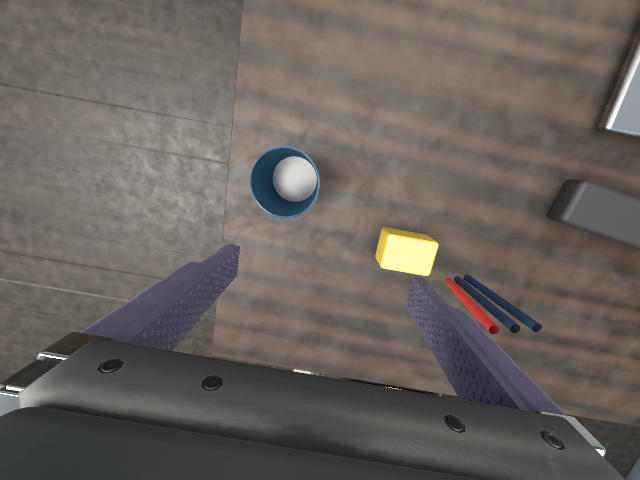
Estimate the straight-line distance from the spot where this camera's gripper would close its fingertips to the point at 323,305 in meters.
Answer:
0.25

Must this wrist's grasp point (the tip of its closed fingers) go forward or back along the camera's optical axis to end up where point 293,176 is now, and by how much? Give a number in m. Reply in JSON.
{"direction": "forward", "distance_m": 0.181}

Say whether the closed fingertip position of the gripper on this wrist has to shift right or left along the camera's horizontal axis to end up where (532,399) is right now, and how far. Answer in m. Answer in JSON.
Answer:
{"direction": "right", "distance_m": 0.070}

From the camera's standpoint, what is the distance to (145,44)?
1.02 m

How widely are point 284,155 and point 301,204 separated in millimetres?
66

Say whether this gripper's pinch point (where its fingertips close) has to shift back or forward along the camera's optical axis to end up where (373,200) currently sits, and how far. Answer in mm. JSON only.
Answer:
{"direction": "forward", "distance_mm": 196}

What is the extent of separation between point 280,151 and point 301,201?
9.1cm

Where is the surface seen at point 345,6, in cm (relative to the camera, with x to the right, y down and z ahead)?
(3.2, -29.0, 34.2)

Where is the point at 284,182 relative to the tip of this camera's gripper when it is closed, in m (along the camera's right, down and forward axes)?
(-0.053, -0.108, 0.183)

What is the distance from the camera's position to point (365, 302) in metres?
0.44

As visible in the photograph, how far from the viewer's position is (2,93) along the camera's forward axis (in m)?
1.08

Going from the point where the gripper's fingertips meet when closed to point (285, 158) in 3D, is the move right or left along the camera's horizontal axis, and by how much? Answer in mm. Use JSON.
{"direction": "left", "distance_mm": 51}

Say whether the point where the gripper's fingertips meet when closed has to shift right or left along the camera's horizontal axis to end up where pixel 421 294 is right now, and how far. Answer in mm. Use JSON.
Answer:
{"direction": "right", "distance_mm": 64}

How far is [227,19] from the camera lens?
0.99 metres

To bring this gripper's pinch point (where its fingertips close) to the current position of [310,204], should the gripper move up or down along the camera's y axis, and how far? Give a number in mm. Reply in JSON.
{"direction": "up", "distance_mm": 66}

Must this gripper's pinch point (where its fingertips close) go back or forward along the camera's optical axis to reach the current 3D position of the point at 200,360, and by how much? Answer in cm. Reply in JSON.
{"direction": "back", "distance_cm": 13.5}

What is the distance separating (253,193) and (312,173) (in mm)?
114

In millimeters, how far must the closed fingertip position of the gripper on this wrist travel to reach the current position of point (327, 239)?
214

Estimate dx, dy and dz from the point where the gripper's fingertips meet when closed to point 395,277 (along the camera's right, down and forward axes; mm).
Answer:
(115, 32, 225)

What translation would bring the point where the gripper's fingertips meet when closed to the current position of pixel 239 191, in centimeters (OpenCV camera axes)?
(-12.1, -9.8, 19.7)
